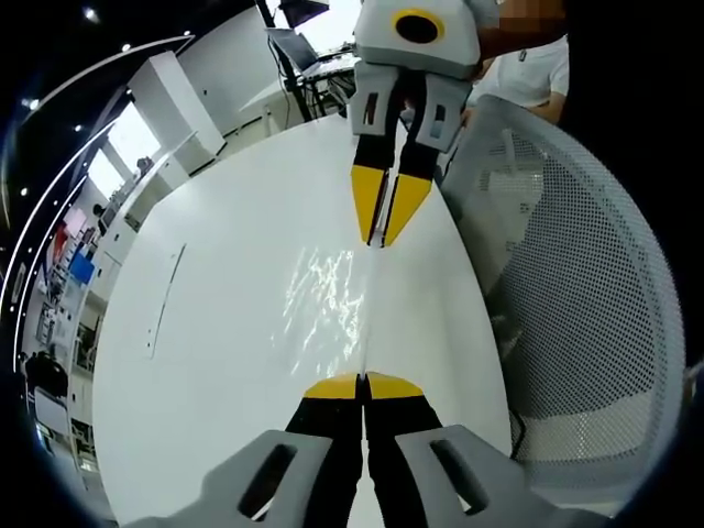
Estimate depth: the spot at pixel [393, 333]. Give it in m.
0.239 meters
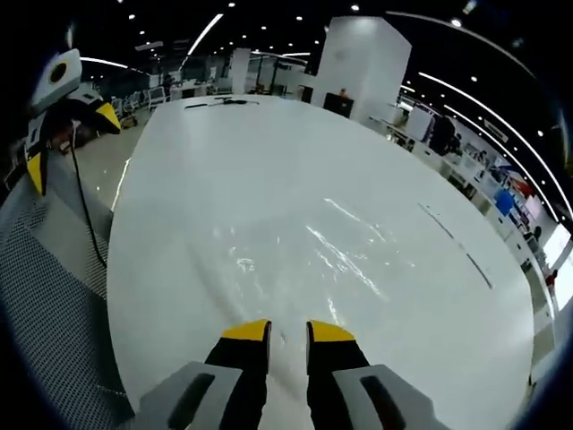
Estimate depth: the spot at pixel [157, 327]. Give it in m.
0.122 meters
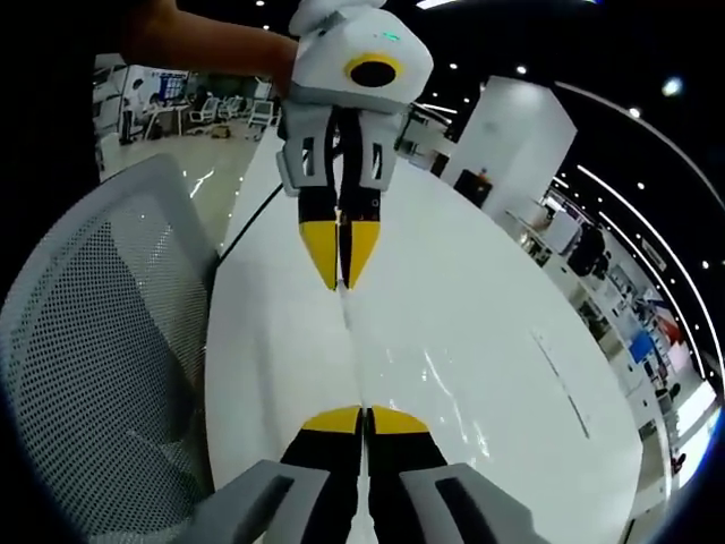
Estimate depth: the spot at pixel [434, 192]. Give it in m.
1.067 meters
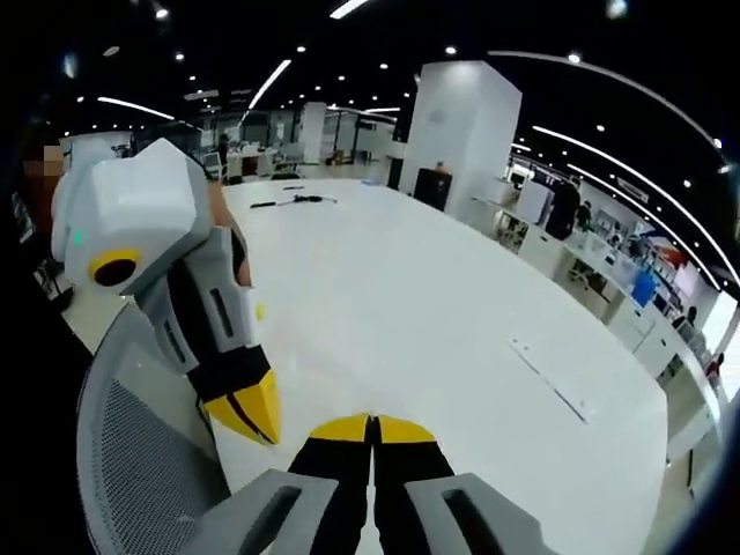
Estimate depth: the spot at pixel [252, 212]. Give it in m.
0.895 meters
